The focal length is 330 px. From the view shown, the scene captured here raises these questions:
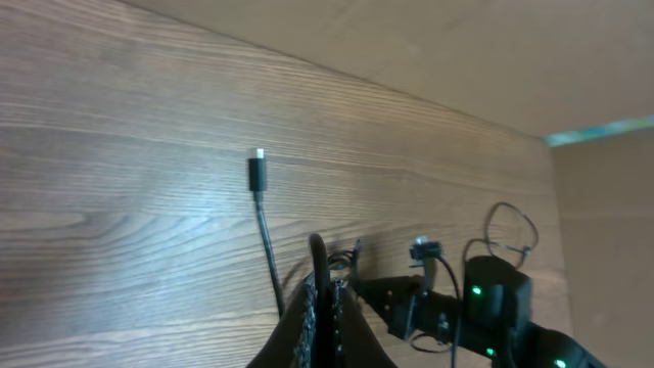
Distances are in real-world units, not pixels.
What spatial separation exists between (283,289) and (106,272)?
21.5 centimetres

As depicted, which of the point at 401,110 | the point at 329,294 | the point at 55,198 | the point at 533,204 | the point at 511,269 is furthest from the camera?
the point at 533,204

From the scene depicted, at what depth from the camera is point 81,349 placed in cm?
33.3

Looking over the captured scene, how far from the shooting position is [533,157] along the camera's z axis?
97.5cm

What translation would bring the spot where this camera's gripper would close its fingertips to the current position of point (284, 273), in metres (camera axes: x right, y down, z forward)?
(-0.060, 0.092, 0.375)

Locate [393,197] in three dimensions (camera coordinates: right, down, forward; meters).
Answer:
(0.122, 0.024, 0.616)

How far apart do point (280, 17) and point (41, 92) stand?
0.282 metres

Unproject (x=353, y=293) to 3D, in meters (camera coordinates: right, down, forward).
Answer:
(0.039, 0.170, 0.517)

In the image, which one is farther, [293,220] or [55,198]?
[293,220]

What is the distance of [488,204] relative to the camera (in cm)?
79.8

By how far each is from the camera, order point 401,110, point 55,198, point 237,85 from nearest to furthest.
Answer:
1. point 55,198
2. point 237,85
3. point 401,110

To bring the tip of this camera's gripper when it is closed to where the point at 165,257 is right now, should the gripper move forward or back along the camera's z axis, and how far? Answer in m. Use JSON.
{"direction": "forward", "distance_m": 0.292}

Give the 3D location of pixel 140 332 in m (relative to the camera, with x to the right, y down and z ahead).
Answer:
(-0.207, 0.163, 0.363)

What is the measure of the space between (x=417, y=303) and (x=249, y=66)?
0.408 meters

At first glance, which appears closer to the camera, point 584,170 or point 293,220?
point 293,220

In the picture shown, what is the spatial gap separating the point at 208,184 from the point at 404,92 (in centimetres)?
43.2

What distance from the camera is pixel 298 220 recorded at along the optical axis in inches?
19.51

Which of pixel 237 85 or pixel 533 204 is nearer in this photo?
pixel 237 85

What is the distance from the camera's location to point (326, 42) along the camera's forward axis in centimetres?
49.1

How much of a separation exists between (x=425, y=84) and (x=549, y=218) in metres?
0.655

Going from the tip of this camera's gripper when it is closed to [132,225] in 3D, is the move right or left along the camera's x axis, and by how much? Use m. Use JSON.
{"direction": "left", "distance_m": 0.220}

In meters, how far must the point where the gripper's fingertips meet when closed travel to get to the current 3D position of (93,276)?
0.357

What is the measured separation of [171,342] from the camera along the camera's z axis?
378mm

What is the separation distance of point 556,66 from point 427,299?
1.509ft

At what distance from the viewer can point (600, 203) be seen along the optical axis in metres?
0.933

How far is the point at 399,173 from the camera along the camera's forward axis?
633 mm

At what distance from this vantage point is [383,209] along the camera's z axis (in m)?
0.596
